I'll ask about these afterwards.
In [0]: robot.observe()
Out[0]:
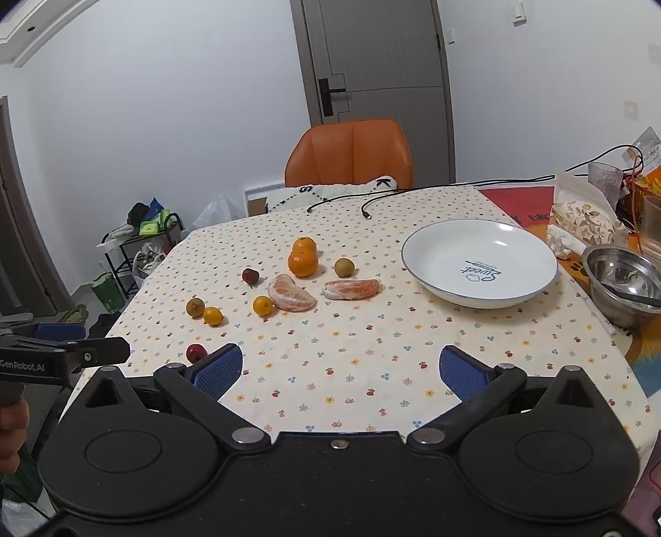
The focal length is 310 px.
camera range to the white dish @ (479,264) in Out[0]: 0.401 metres
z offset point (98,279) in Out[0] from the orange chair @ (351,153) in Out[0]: 0.784 metres
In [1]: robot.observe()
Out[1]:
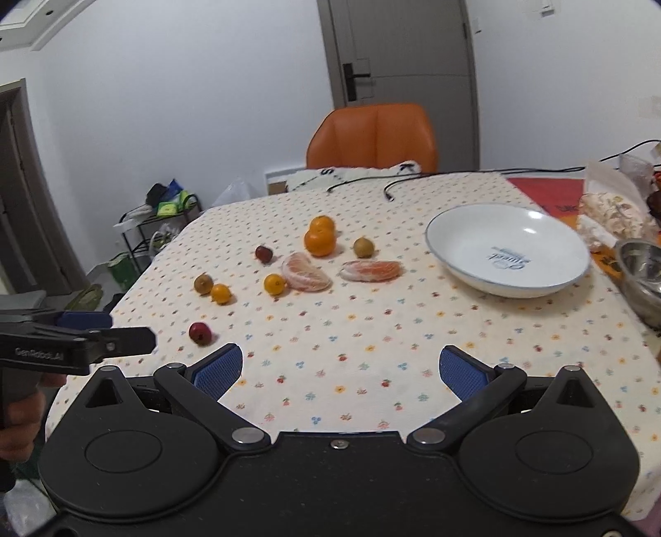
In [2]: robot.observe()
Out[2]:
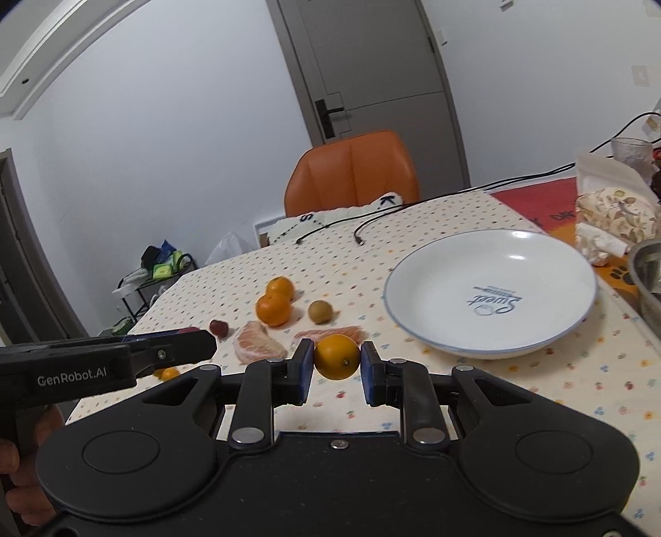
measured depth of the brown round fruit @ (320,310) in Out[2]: 0.342 metres
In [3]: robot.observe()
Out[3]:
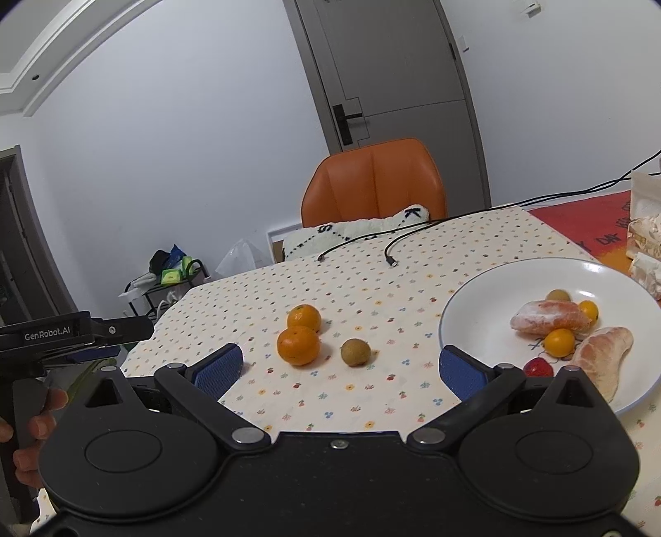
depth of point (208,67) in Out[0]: 1.463 metres
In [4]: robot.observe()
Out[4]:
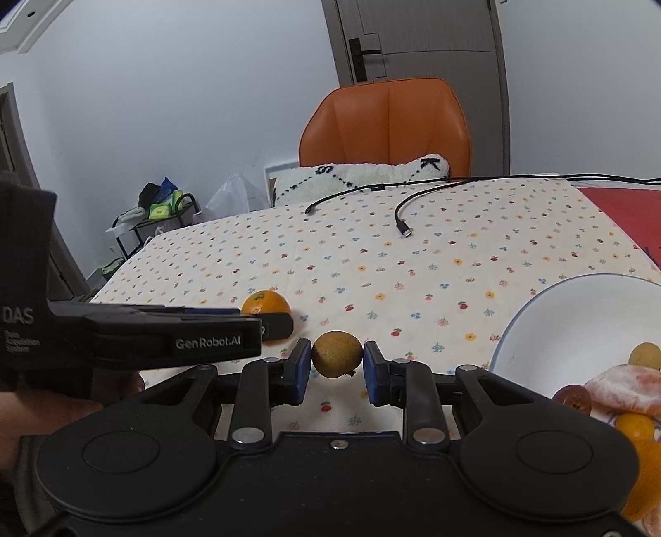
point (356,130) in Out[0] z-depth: 1.070 metres
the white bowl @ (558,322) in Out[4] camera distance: 0.154 metres
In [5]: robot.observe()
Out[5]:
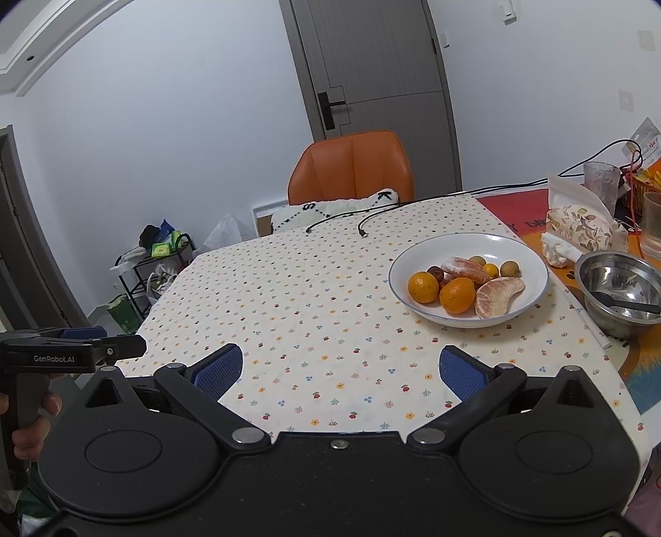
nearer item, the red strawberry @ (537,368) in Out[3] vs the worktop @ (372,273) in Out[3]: The red strawberry
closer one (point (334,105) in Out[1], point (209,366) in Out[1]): Point (209,366) in Out[1]
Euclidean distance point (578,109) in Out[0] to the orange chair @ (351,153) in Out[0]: 0.848 metres
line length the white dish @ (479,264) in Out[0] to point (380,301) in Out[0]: 0.154 metres
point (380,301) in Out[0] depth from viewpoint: 0.378 metres
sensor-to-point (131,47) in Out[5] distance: 1.311 metres
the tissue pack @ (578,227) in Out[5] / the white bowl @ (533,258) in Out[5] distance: 0.126 metres
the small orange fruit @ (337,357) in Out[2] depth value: 0.127 metres
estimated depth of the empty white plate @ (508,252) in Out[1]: 0.358 metres
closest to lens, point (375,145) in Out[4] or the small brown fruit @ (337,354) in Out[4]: The small brown fruit @ (337,354) in Out[4]
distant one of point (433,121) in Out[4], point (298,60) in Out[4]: Point (298,60) in Out[4]
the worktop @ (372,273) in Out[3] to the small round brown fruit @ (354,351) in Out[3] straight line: 0.196 metres
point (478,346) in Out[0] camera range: 0.287 metres
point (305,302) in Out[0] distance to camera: 0.381 metres
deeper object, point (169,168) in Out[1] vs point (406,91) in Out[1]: Point (169,168) in Out[1]
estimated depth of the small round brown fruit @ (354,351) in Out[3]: 0.281 metres
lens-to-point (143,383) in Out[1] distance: 0.077 metres
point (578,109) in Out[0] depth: 0.669 metres
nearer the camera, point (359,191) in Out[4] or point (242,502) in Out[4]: Point (242,502) in Out[4]
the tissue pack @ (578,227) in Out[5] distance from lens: 0.373 metres
